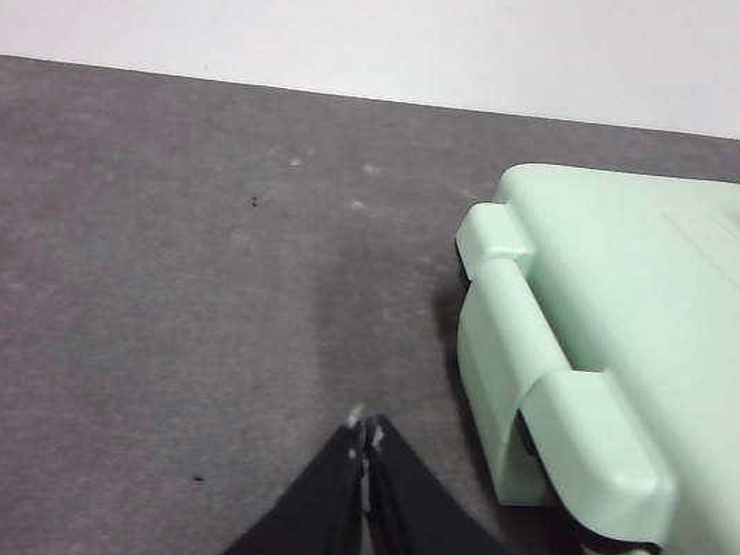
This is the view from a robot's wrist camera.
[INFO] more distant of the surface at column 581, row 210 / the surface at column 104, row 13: the surface at column 104, row 13
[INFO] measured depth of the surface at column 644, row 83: 71cm
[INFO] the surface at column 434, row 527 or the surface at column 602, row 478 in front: the surface at column 434, row 527
